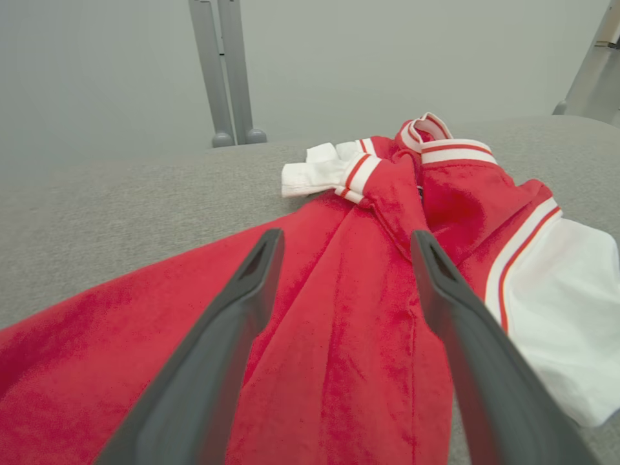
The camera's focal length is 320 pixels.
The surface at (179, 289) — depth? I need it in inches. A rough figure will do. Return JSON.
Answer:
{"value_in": 7}
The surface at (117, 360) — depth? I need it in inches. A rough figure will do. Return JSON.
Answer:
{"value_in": 5}
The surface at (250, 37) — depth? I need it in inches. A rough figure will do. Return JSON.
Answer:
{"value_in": 22}
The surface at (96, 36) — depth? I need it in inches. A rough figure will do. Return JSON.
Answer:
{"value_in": 20}
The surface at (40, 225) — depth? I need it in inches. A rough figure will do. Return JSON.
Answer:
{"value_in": 10}
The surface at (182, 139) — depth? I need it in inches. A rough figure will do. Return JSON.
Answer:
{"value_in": 25}
